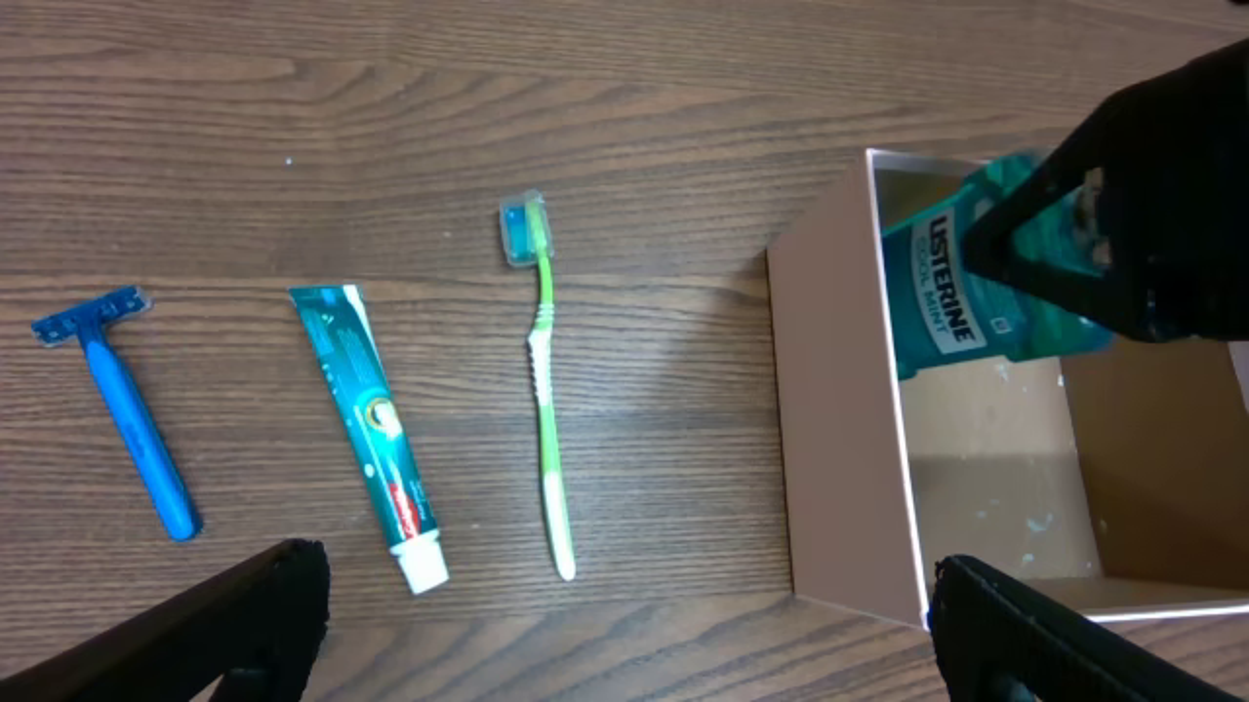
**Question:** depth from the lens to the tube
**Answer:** Approx. 0.287 meters

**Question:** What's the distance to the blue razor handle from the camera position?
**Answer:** Approx. 0.258 meters

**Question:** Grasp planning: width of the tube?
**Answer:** Approx. 0.021 meters

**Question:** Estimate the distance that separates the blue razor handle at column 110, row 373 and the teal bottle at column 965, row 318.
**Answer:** Approx. 0.343 meters

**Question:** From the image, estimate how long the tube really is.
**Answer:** Approx. 0.142 meters

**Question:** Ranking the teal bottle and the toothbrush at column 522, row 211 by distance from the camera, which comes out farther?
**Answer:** The toothbrush

